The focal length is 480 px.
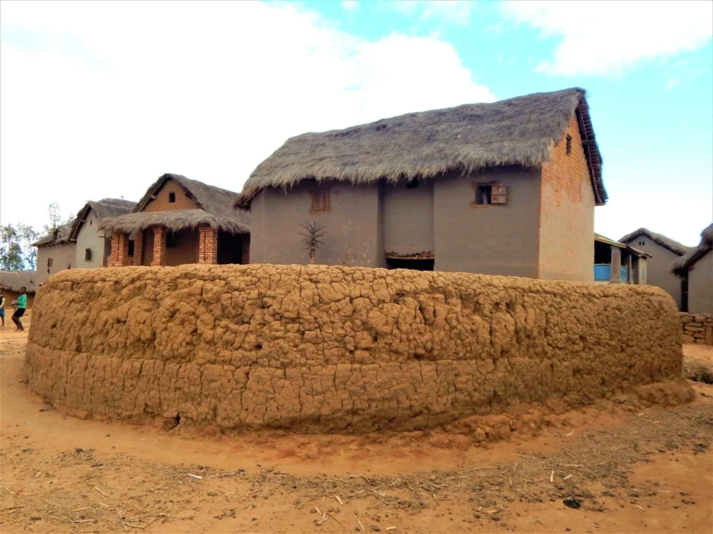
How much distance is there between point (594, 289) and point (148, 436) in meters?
5.49

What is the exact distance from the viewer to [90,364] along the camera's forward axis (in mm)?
5039

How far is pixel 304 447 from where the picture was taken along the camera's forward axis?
4.24 m

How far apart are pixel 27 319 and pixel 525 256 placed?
1932 cm

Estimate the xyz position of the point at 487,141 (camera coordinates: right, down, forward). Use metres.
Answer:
(2.75, -2.63, 10.12)

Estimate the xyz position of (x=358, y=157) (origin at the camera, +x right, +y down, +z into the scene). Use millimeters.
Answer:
(54, -2561, 11258)

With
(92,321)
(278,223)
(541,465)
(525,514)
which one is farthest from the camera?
(278,223)

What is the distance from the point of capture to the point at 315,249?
11.5 m

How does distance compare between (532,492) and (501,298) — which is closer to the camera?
(532,492)

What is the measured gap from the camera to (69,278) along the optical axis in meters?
5.73

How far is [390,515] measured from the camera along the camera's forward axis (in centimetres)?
322

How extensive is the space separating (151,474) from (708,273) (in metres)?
18.6

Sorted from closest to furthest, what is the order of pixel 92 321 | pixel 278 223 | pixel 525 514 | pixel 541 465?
1. pixel 525 514
2. pixel 541 465
3. pixel 92 321
4. pixel 278 223

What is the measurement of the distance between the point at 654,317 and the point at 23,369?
901 cm

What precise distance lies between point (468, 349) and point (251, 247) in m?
8.69

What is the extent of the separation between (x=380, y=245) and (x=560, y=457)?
7.03 m

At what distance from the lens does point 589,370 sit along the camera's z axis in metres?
5.82

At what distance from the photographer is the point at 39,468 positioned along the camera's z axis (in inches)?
154

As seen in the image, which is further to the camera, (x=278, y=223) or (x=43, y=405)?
(x=278, y=223)

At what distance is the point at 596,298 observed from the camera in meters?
6.18

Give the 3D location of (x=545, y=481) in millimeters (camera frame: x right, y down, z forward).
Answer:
(1505, 1712, 3854)

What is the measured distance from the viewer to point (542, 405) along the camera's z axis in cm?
524

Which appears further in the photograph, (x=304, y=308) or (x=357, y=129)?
(x=357, y=129)
